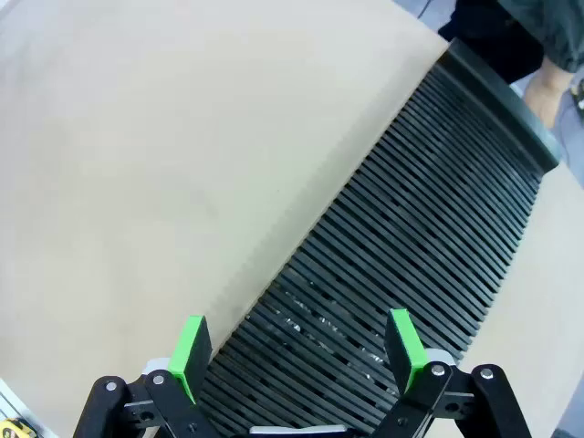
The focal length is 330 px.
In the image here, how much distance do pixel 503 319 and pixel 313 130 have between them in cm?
25.3

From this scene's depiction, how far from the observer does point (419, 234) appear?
24.7 cm

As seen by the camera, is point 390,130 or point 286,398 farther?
point 390,130

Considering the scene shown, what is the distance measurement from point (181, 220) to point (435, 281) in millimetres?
205

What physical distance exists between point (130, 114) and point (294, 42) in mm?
168

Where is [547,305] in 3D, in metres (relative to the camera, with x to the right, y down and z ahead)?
(0.274, 0.084, 0.273)

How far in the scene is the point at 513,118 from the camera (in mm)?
269

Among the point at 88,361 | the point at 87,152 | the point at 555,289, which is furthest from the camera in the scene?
the point at 555,289

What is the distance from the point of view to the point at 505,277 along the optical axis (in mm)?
274

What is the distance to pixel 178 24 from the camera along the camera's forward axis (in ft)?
0.897

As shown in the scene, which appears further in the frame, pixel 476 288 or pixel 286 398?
pixel 476 288

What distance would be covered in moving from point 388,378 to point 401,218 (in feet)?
0.406

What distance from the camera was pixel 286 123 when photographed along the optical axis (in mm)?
269

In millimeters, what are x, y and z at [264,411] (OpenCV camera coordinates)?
(-21, 133, 211)

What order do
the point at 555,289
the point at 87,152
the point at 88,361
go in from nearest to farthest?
the point at 88,361, the point at 87,152, the point at 555,289

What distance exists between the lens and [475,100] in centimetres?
28.1

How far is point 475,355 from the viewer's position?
25.4 cm

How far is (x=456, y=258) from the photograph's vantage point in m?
0.247

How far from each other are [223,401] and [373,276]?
5.68 inches

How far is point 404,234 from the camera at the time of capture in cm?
24.6

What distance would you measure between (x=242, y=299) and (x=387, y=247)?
0.116 metres

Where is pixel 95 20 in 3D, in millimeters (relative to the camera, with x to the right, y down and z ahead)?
(-216, -227, 262)

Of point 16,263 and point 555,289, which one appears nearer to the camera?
point 16,263
